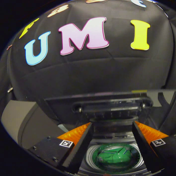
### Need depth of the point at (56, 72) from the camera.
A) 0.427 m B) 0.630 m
B) 0.630 m

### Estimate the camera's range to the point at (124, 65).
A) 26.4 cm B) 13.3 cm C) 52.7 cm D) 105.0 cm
C) 52.7 cm

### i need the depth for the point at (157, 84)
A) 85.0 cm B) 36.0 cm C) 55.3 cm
C) 55.3 cm

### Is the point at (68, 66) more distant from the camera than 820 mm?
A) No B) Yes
A) No

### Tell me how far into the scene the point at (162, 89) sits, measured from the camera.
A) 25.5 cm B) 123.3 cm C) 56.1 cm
C) 56.1 cm

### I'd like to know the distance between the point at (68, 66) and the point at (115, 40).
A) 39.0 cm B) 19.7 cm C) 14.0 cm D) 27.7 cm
A) 39.0 cm

